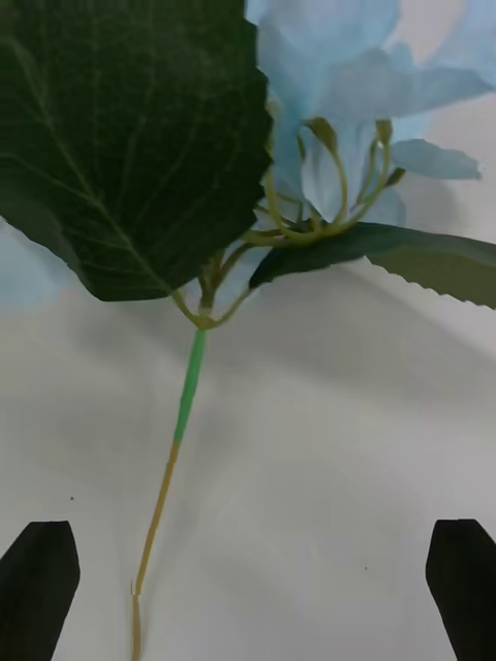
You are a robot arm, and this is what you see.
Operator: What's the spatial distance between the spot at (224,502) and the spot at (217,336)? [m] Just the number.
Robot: 0.082
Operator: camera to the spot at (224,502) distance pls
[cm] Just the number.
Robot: 19.6
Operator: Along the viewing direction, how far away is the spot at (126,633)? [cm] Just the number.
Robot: 21.8
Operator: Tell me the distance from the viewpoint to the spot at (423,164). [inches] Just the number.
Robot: 6.0
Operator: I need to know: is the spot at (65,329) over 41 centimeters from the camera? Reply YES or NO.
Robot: NO
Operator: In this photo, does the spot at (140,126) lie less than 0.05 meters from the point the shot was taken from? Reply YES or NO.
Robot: NO
